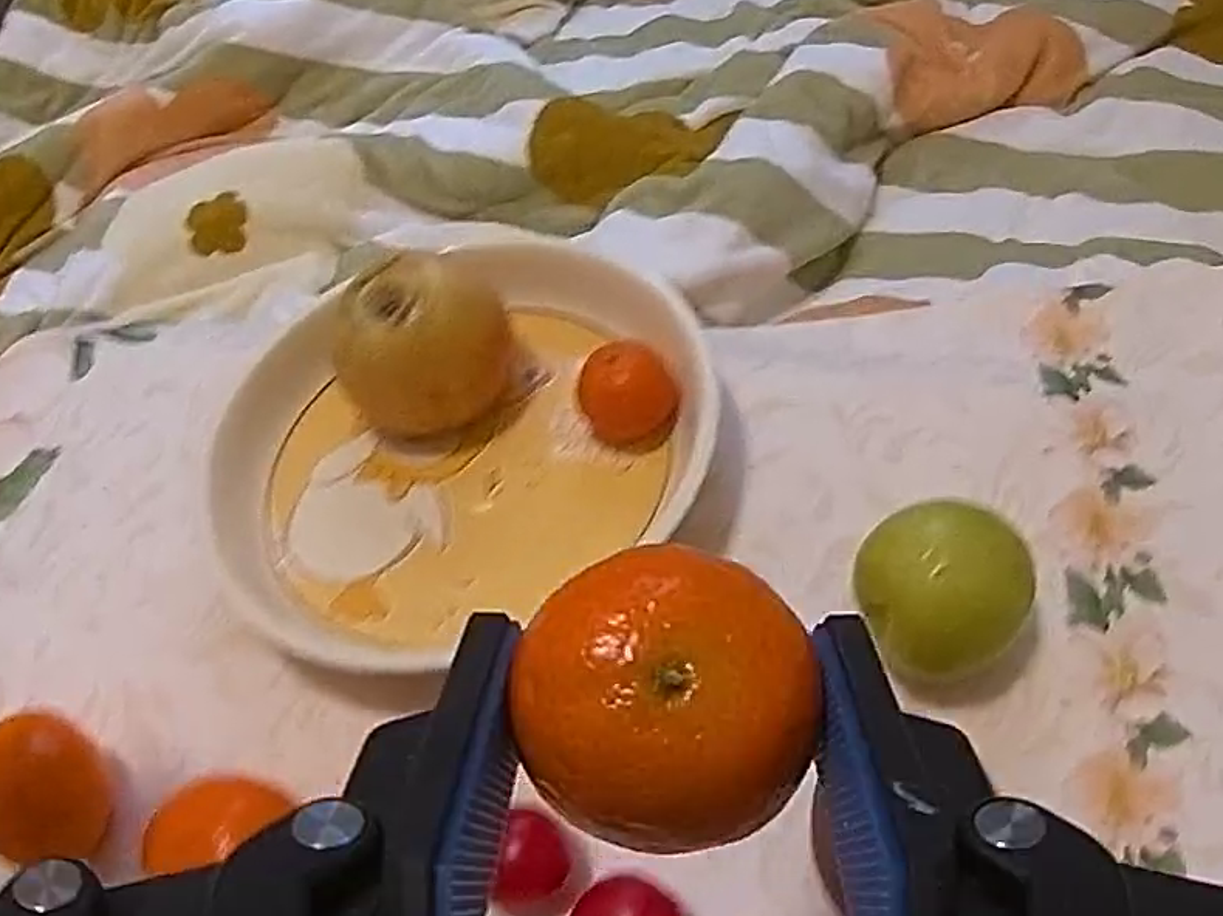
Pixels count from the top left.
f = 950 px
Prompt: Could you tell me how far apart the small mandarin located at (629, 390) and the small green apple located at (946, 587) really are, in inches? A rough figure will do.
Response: 5 inches

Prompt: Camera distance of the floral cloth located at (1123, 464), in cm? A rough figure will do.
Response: 32 centimeters

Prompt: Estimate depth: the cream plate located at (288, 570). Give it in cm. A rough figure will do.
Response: 34 centimeters

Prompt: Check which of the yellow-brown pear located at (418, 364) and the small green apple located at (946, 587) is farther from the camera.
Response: the yellow-brown pear

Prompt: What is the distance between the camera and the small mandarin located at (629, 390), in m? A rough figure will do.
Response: 0.34 meters

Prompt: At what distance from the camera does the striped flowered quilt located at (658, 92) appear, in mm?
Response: 883 millimeters

